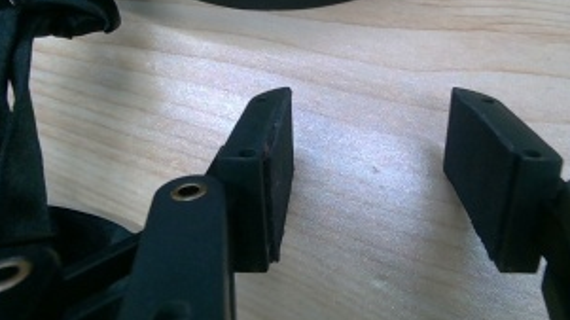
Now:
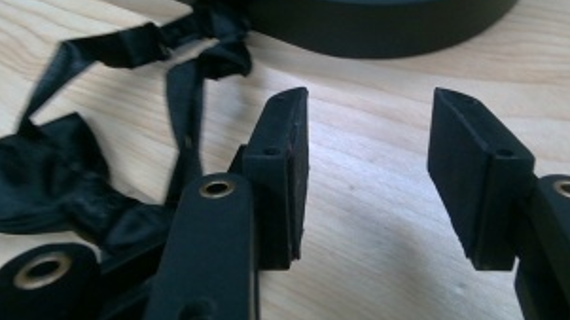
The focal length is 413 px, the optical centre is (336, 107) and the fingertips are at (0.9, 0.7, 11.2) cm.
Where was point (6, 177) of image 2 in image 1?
out of view
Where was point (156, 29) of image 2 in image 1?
out of view
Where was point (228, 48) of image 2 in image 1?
out of view
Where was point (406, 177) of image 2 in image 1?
[319, 149]
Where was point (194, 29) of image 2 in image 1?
out of view
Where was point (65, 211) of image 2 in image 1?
out of view
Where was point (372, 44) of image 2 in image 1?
out of view
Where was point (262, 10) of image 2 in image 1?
out of view
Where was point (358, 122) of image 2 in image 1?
[261, 84]
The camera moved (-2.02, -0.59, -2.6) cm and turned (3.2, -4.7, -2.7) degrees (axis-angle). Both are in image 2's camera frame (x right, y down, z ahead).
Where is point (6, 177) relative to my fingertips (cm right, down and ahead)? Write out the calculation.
Match in image 1: out of view, so can't triangulate
Depth ≈ 12.2 cm
Right of the camera ≈ -9.9 cm
Down from the camera ≈ 2.1 cm
From the fingertips = (right, down, depth) - fingertips = (-9.9, 2.1, 12.2) - (0.9, 0.7, 11.2) = (-10.8, 1.4, 1.0) cm
If I closed now, would that point be between the fingertips? no
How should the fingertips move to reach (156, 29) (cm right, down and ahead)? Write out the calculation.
Match in image 1: out of view, so can't triangulate
Depth ≈ 16.1 cm
Right of the camera = (x - centre x) × depth / focal length = (156 - 336) × 16.1 / 413 = -7.0 cm
Down from the camera = (y - centre y) × depth / focal length = (29 - 107) × 16.1 / 413 = -3.0 cm
From the fingertips = (right, down, depth) - fingertips = (-7.0, -3.0, 16.1) - (0.9, 0.7, 11.2) = (-7.9, -3.7, 4.9) cm
If I closed now, would that point be between the fingertips? no
